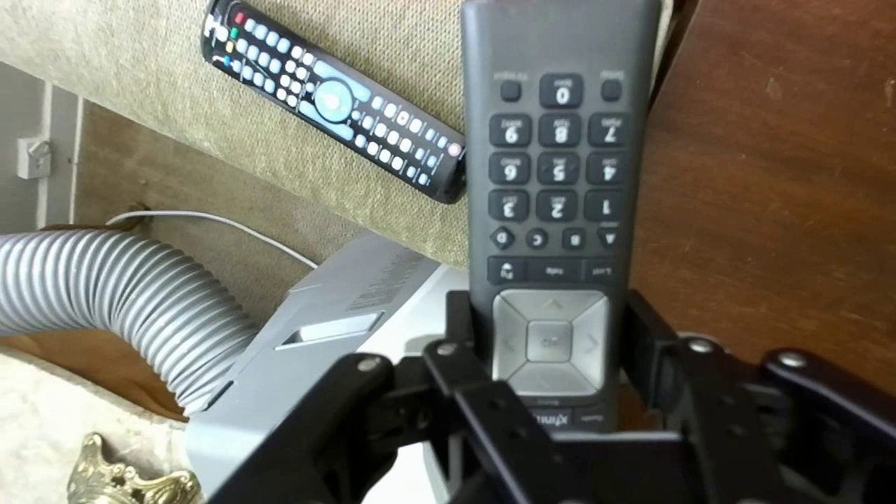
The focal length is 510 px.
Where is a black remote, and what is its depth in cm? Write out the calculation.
Pixel: (253, 50)
Edges: (318, 127), (353, 69)
Size in pixels = √((353 − 318)² + (127 − 69)²) = 68 px
Real size ≈ 4.5 cm
Distance from the camera = focal length × real size / size in pixels = 510 × 4.5 / 68 = 33.8 cm
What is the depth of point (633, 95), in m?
0.129
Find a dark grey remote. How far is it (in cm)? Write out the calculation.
Pixel: (558, 53)
Edges: (469, 215), (634, 215)
Size in pixels = 634 − 469 = 165 px
Real size ≈ 4.5 cm
Distance from the camera = focal length × real size / size in pixels = 510 × 4.5 / 165 = 13.9 cm
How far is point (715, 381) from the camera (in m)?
0.105
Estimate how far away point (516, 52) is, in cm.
12.7
